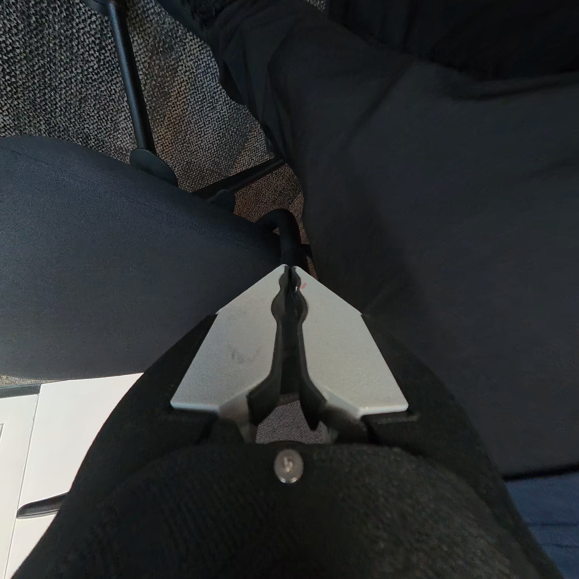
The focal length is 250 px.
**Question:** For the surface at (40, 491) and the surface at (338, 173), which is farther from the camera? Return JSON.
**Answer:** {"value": "surface at (40, 491)"}

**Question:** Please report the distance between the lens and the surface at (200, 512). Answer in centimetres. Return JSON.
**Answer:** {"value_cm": 4.3}

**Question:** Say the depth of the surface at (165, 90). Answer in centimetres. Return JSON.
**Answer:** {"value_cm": 55.4}

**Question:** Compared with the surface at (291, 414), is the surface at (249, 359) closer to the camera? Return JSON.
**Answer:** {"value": true}

